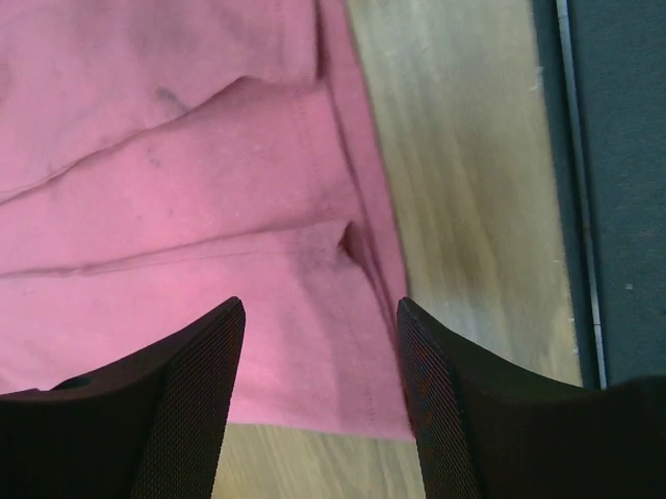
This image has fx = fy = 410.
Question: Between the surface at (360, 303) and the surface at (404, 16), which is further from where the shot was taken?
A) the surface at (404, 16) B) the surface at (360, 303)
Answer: B) the surface at (360, 303)

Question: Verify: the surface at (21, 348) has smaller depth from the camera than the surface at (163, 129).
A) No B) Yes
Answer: A) No

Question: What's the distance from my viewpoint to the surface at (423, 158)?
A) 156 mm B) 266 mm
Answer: A) 156 mm

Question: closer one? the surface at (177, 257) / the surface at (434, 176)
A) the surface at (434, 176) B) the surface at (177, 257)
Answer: A) the surface at (434, 176)

